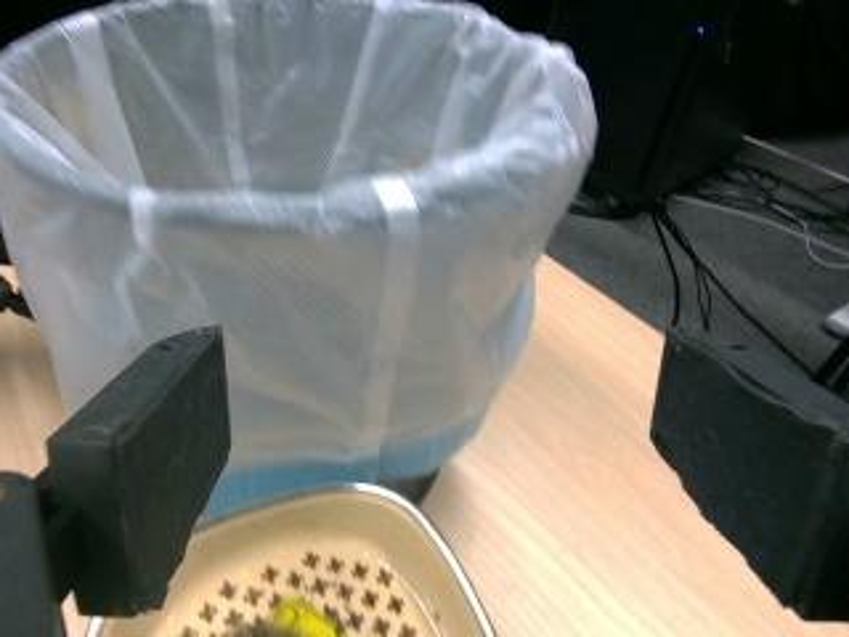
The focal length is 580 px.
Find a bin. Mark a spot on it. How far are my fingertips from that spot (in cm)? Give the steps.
Where the fingertips would meet: pixel (434, 362), depth: about 11.2 cm
Bin: pixel (293, 226), depth: about 16.3 cm
Forward = object depth - fingertip depth = 16.3 - 11.2 = 5.1 cm
Right of the fingertips: about -3.6 cm
Down from the fingertips: about -3.4 cm
Distance = sqrt(forward^2 + right^2 + down^2) = sqrt(5.1^2 + (-3.6)^2 + (-3.4)^2) = 7.1 cm
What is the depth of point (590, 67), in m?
1.659
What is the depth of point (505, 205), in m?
0.183
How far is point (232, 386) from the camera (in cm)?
21.0
